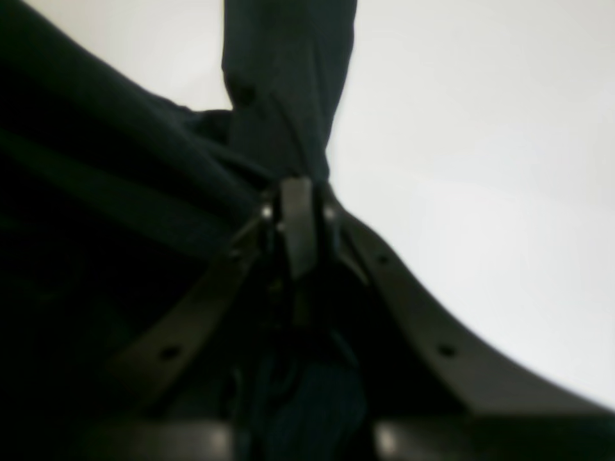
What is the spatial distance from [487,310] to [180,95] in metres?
0.253

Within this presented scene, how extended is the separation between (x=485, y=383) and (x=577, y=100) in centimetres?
35.4

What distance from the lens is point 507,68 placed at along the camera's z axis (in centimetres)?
29.9

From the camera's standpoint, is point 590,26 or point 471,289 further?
point 590,26

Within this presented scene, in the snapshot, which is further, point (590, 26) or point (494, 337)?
point (590, 26)

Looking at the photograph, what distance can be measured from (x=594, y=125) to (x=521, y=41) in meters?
0.097

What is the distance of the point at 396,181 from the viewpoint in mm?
250

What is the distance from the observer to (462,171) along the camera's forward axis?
0.262 metres

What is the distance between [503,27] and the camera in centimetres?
31.2

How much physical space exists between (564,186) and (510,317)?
0.120 metres

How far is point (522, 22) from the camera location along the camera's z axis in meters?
0.319

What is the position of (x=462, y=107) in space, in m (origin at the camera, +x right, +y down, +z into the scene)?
(0.124, -0.099, 0.279)

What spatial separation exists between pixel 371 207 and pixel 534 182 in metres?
0.137

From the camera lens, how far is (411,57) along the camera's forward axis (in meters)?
0.284

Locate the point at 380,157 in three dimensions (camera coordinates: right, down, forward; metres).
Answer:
(0.053, -0.052, 0.253)

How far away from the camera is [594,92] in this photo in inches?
12.10

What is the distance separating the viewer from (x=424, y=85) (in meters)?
0.278

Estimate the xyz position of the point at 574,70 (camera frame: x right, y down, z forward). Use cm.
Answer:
(24.2, -14.5, 31.2)

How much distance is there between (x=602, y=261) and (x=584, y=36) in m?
0.224

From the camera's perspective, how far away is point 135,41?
0.244 meters
